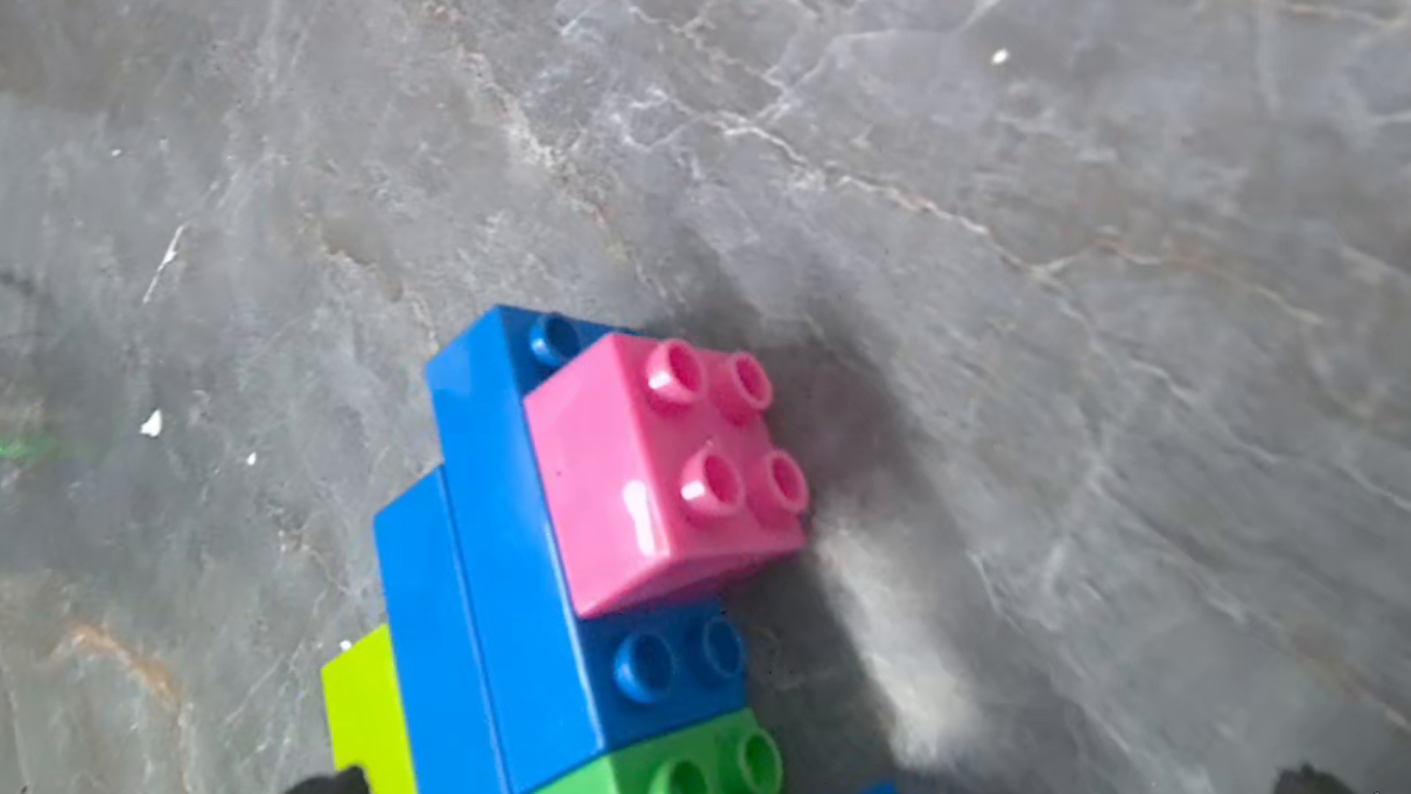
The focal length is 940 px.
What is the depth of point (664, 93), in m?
0.178
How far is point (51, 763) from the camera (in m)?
0.265
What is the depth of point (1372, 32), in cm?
11.5
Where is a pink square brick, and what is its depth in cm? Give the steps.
Position in the image: (675, 495)
Endpoints: (544, 492), (769, 437)
Size in the image = sqrt((769 - 544)^2 + (492 - 437)^2) = 232 px
Physical size: about 3.4 cm
Depth = focal length * physical size / size in the image = 940 * 3.4 / 232 = 13.8 cm
